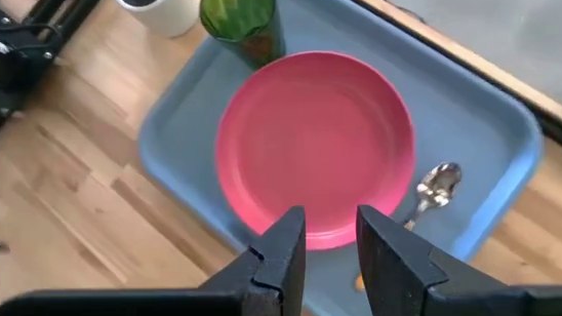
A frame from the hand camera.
Q1. Tell me the distance between the surface at (262, 164) and the surface at (251, 114). Tell me briefly.
A1. About 7.0cm, straight-line.

Q2. Tell me the distance between the surface at (536, 45) and the surface at (315, 234). Tell me briefly.
A2. About 129.2cm, straight-line.

Q3. Tell me the distance between the surface at (145, 161) and the surface at (53, 269). Tell me briefly.
A3. About 21.9cm, straight-line.

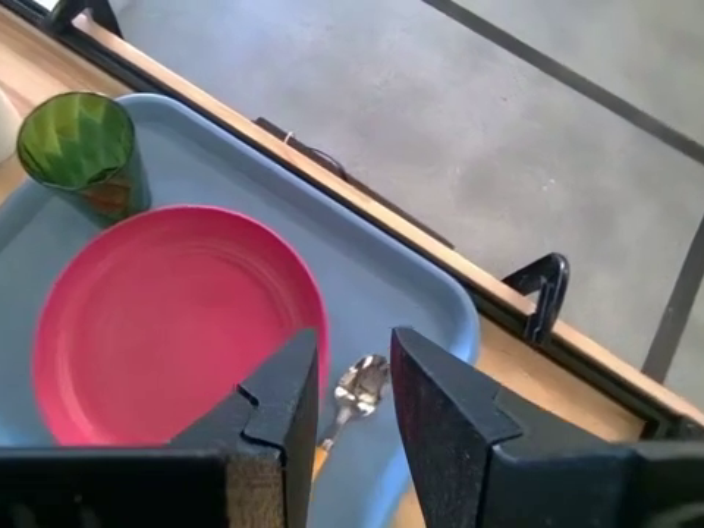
Q4. Tell me the distance between the surface at (684, 341) and the surface at (669, 165). Tell me briefly.
A4. About 59.9cm, straight-line.

Q5. Tell me the distance between the surface at (675, 382) and the surface at (267, 280). Tell me briefly.
A5. About 143.7cm, straight-line.

Q6. Tell me the distance between the surface at (615, 68) and the surface at (489, 245). Tell me briefly.
A6. About 88.7cm, straight-line.

